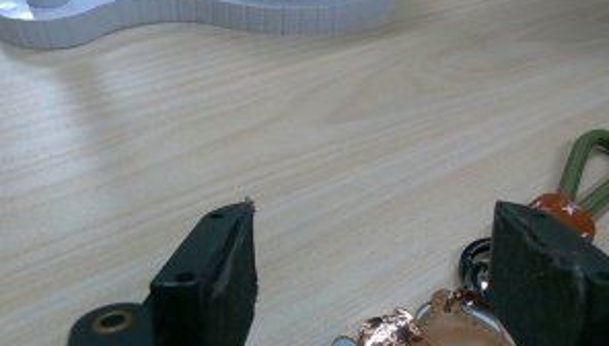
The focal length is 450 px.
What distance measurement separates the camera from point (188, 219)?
0.528 ft

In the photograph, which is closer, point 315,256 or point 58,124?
point 315,256

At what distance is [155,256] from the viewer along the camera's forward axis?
0.487 feet

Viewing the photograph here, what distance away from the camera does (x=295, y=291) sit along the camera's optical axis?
14.2 centimetres

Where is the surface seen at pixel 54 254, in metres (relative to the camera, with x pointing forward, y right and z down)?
(0.147, -0.080, 0.026)

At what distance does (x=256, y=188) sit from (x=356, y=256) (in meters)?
0.05

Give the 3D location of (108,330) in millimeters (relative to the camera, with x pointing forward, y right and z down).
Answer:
(66, -29, 23)

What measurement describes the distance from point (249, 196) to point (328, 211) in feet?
0.10

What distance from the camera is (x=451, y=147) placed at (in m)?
0.20

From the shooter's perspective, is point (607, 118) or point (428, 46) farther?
point (428, 46)

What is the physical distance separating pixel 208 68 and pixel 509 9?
22.0cm

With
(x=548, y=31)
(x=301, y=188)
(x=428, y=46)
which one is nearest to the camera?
(x=301, y=188)

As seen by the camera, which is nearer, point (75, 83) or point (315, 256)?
point (315, 256)

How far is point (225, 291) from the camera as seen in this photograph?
0.08 metres

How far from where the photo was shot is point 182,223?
0.522 ft

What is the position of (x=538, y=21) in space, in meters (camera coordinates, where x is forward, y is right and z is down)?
(0.303, 0.162, -0.105)

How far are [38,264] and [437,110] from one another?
0.18m

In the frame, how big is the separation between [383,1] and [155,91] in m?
0.16

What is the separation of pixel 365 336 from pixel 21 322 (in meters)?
0.10

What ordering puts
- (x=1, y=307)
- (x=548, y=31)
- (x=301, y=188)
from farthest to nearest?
1. (x=548, y=31)
2. (x=301, y=188)
3. (x=1, y=307)

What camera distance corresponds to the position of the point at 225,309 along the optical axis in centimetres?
7.8

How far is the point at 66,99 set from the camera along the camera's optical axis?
20.7 cm

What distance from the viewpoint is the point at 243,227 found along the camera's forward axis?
0.09m
